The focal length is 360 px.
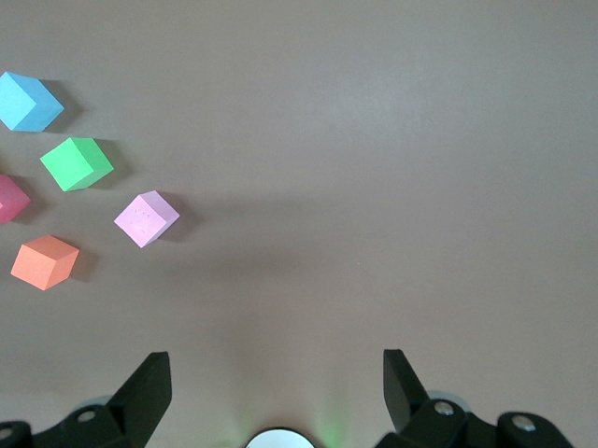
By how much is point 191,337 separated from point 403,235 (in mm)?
426

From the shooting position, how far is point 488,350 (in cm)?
65.1

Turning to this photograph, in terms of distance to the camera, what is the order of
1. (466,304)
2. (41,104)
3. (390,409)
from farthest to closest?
(466,304), (41,104), (390,409)

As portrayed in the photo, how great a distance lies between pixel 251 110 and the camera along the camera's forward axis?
576mm

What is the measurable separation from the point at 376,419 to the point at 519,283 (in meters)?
0.37

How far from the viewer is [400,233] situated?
61.0 cm

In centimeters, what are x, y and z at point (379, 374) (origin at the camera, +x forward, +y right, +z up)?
(67.0, 14.6, -27.8)

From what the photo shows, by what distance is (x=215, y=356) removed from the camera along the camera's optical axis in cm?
67.5

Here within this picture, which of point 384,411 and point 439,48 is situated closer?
point 439,48

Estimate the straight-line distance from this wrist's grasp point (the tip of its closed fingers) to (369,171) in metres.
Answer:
0.47

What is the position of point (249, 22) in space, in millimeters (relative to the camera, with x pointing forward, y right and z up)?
(548, -80, 310)

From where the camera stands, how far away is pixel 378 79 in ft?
1.83

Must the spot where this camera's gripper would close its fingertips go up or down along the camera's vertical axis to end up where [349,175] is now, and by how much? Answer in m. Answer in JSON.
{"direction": "up", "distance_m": 0.141}

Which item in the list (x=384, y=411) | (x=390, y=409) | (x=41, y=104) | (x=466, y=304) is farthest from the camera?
(x=384, y=411)

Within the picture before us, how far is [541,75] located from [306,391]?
66.7 centimetres

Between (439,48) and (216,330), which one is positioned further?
(216,330)

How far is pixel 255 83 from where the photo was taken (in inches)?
22.33

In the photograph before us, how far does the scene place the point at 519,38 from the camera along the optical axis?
1.765ft

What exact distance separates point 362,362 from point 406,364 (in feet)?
1.88

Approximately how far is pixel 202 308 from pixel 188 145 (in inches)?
11.40

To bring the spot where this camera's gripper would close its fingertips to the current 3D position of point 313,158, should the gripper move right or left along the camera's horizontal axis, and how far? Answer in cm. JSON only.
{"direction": "right", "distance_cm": 3.1}

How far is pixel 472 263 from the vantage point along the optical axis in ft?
2.02

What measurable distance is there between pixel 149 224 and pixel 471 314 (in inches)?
22.31

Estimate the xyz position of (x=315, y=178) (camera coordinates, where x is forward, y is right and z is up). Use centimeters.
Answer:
(59.6, 2.3, 7.7)

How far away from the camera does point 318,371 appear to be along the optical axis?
2.210ft

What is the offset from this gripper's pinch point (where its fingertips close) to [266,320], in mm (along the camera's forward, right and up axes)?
(491, -52, -113)

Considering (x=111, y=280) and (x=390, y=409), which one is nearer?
(x=390, y=409)
